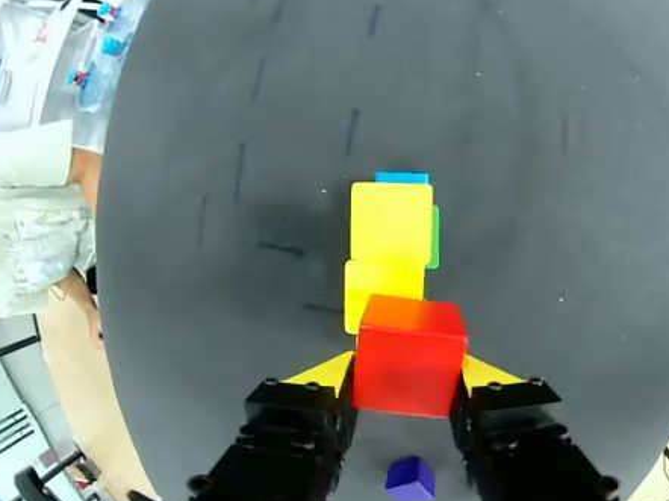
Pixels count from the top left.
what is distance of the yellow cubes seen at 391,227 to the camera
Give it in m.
0.118 m
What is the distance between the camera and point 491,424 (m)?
0.061 m
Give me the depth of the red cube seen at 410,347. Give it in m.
0.088 m
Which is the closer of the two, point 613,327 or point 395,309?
point 395,309
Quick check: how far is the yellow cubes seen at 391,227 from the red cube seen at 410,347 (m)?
0.048 m
